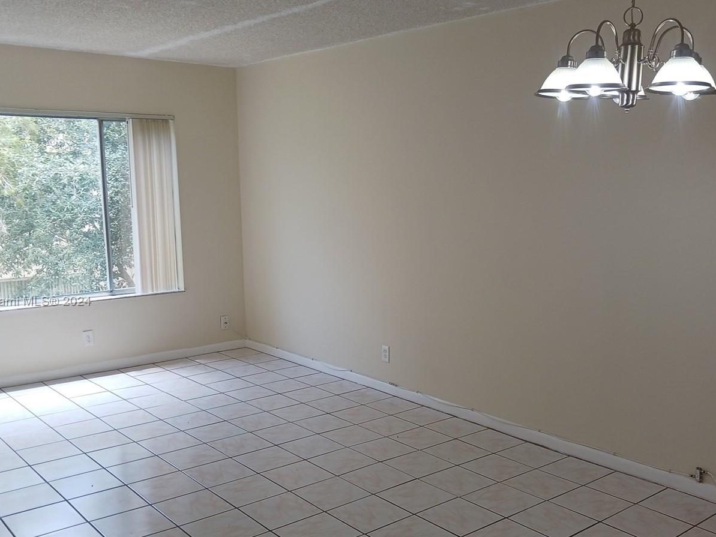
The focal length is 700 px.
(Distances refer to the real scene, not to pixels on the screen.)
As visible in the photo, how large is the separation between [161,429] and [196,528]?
1386 mm

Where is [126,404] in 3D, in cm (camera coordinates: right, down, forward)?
(-161, 95, 487)

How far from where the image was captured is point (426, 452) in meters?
3.90

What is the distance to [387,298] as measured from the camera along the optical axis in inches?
194

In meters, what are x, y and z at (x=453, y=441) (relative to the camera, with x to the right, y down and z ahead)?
(0.56, 1.02, 4.07)

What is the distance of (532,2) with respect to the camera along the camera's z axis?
373 cm

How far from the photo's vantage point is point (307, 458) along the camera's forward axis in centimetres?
384

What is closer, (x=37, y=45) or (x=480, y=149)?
(x=480, y=149)

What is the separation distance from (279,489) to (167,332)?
293 cm

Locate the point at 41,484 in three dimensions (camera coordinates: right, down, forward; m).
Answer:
(-1.62, 1.11, 3.58)

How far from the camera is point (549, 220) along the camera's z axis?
12.5 feet

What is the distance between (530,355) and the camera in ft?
13.0

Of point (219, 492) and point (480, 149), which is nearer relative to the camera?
point (219, 492)

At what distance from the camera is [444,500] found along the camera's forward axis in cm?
329

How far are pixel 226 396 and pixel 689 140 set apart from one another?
135 inches

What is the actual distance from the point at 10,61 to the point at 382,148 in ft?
9.02

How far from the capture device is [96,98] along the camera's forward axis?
5567mm

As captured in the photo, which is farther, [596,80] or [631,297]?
[631,297]

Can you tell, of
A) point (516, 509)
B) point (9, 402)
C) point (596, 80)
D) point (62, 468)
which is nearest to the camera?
point (596, 80)

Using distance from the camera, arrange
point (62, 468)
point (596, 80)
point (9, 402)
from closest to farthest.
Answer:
point (596, 80)
point (62, 468)
point (9, 402)

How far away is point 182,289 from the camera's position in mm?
6105

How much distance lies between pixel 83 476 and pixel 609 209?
3.06 metres

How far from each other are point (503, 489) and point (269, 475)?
121 centimetres
